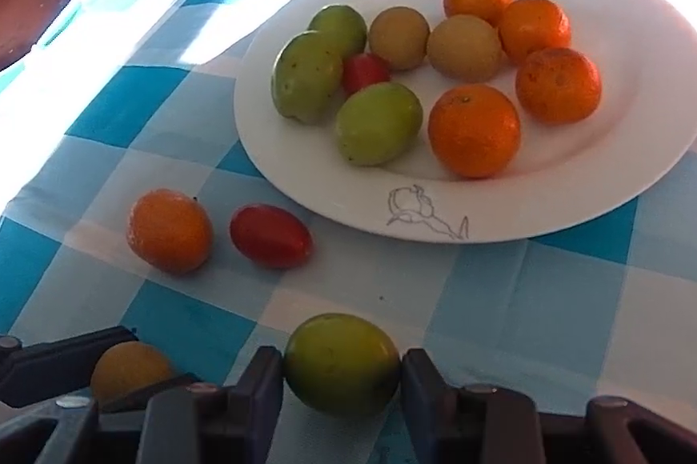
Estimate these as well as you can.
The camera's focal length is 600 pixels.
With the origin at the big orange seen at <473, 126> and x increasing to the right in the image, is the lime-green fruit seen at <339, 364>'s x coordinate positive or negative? negative
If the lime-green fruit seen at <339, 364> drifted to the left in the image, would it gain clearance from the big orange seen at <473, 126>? yes
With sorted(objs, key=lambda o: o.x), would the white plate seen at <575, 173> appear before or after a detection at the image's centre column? after
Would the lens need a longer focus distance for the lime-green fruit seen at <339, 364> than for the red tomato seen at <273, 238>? no
